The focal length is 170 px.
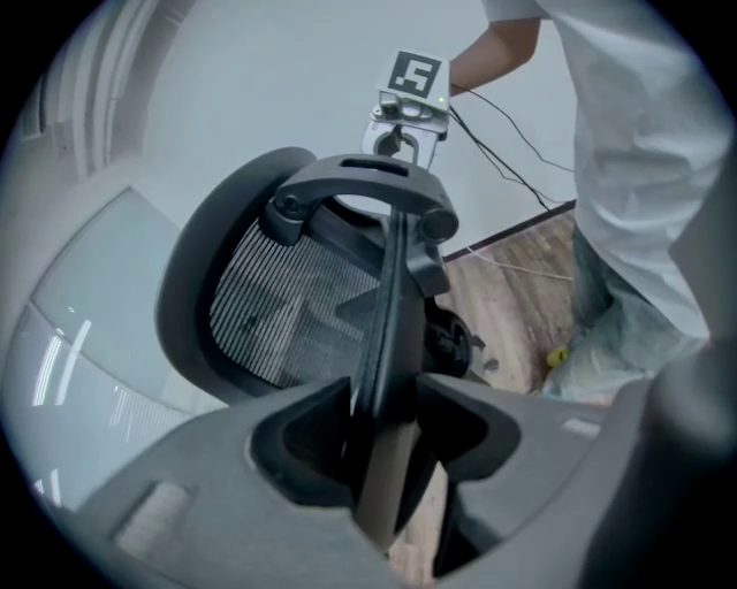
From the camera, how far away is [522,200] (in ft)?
3.059

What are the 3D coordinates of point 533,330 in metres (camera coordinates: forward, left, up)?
(0.758, -0.869, -0.211)

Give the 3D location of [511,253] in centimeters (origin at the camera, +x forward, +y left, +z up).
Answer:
(105.7, -97.6, 28.4)

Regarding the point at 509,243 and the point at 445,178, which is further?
the point at 509,243

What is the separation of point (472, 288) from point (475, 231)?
0.424 metres

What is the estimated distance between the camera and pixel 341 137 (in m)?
0.746

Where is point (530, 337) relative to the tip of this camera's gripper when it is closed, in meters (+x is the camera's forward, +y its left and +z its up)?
(0.647, -0.836, -0.194)

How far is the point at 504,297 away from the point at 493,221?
562 millimetres

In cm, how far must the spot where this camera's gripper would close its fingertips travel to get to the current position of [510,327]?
108.3

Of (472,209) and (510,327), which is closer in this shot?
(510,327)

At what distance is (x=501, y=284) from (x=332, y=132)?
1.371 metres

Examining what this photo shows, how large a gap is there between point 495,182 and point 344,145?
3.086 ft

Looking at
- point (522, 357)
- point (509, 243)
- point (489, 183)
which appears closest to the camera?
point (522, 357)

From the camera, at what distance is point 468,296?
3.721 ft

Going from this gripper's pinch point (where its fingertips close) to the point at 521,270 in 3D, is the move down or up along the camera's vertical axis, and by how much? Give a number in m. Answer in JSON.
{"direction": "up", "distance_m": 0.199}

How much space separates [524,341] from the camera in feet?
2.525

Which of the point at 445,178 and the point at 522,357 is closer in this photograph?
the point at 522,357

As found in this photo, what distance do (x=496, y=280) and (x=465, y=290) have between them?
0.227 meters

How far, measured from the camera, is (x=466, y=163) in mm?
807

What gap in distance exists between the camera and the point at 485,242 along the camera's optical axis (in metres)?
1.189

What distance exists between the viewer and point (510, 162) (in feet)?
2.512

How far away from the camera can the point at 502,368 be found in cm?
78.0

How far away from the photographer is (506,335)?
2.799 ft

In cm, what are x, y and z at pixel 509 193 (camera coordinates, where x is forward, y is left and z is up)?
(91.0, -89.7, 67.1)

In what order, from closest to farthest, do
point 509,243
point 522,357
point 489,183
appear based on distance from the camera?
point 522,357 → point 489,183 → point 509,243

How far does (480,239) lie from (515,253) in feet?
0.914
